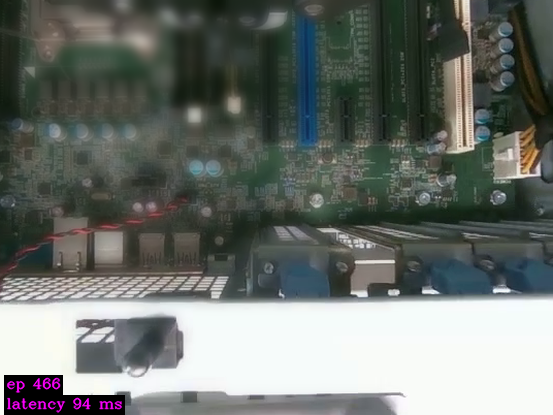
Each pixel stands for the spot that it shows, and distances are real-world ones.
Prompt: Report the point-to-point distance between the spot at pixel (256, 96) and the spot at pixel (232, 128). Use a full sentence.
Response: The 3D distance between the spot at pixel (256, 96) and the spot at pixel (232, 128) comes to 2.3 centimeters.

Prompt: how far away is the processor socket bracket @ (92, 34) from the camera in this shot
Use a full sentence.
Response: The estimated depth of the processor socket bracket @ (92, 34) from the camera is 21.3 centimeters.

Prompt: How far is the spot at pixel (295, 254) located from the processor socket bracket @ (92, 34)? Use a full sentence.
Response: Measured point to point, the spot at pixel (295, 254) and the processor socket bracket @ (92, 34) are 18.0 centimeters apart.

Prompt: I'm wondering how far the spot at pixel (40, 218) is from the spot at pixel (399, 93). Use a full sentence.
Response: The spot at pixel (40, 218) lies at a distance from the spot at pixel (399, 93) of about 21.1 centimeters.

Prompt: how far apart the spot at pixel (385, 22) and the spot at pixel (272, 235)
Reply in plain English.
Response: Straight-line distance, the spot at pixel (385, 22) to the spot at pixel (272, 235): 14.6 centimeters.

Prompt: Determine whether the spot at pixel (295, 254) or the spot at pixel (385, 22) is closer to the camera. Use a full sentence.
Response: In the depth comparison of the spot at pixel (295, 254) and the spot at pixel (385, 22), the closer one is the spot at pixel (295, 254).

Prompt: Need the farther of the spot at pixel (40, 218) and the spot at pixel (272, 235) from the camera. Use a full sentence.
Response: In terms of distance to the camera, between the spot at pixel (40, 218) and the spot at pixel (272, 235) the larger belongs to the spot at pixel (40, 218).

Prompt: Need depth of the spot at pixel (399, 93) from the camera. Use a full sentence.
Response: The camera sees the spot at pixel (399, 93) at a depth of 22.5 centimeters.

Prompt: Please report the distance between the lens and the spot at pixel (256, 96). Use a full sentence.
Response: Looking through the camera, the spot at pixel (256, 96) is about 22.2 centimeters away.

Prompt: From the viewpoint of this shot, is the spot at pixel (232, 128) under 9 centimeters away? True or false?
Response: False.

